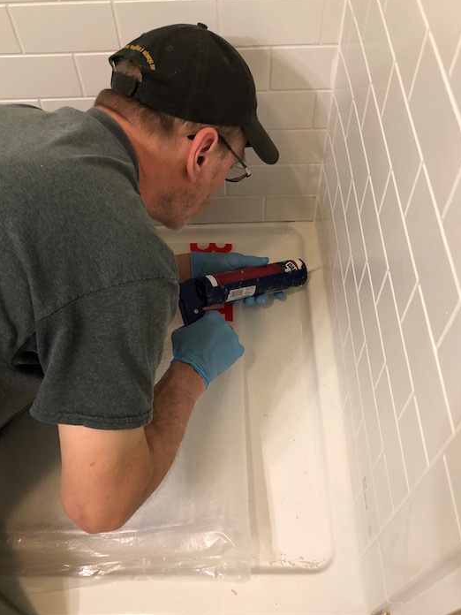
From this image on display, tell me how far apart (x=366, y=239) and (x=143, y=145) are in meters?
0.40

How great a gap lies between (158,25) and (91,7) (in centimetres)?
13

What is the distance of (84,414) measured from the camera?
25.0 inches

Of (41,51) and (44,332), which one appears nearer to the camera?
(44,332)

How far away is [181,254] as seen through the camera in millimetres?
1379

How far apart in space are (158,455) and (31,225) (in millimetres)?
442

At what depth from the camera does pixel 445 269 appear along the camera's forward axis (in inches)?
21.2

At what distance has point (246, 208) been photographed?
56.5 inches

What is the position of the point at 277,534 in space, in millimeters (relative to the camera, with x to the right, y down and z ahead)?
(92, 443, 1011)

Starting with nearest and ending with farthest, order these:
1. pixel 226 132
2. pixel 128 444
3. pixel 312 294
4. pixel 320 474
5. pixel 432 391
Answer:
pixel 432 391
pixel 128 444
pixel 226 132
pixel 320 474
pixel 312 294

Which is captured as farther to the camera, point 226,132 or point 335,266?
point 335,266

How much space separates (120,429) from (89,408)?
5 cm

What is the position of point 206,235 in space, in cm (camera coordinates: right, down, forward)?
(-7, -20, 147)

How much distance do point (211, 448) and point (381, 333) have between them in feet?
1.52

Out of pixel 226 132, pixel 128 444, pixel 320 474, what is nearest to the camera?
pixel 128 444

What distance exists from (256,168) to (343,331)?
19.2 inches

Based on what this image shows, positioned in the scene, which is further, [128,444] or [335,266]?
[335,266]

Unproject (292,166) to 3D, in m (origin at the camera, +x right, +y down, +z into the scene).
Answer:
(0.16, -0.36, 1.33)

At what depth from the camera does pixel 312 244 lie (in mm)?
1434

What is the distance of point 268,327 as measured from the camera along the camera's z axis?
51.0 inches

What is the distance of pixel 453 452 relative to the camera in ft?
1.78

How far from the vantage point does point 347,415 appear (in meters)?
1.09

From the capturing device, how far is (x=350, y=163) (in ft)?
3.33
